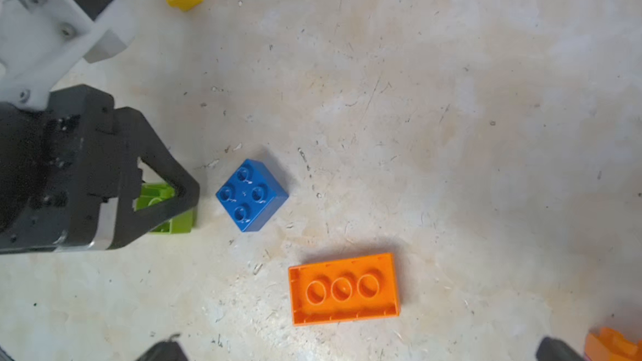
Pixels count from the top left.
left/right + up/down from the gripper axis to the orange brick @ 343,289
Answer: 1.2 cm to the left / 8.2 cm down
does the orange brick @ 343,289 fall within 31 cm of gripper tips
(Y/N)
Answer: Y
